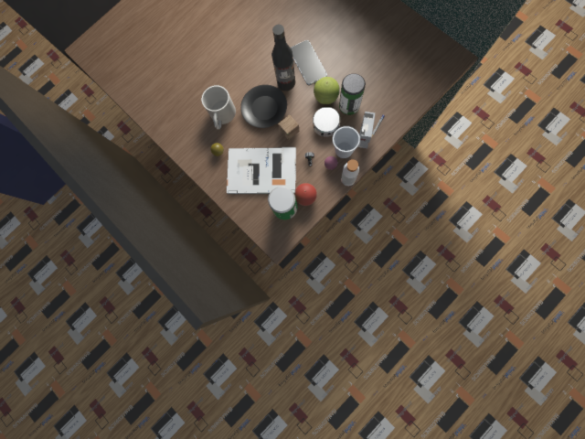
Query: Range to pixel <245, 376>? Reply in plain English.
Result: Pixel <245, 376> is at a depth of 1.593 metres.
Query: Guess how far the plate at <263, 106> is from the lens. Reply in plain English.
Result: The distance from the camera to the plate at <263, 106> is 1.057 metres.
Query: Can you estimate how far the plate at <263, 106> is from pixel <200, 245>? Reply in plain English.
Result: Between pixel <200, 245> and the plate at <263, 106>, the distance is 0.597 metres.
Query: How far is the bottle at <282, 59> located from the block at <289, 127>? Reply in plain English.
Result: The distance separating the bottle at <282, 59> and the block at <289, 127> is roughly 0.184 metres.
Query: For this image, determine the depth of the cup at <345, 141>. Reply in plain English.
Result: The camera's distance to the cup at <345, 141> comes out to 1.009 metres.
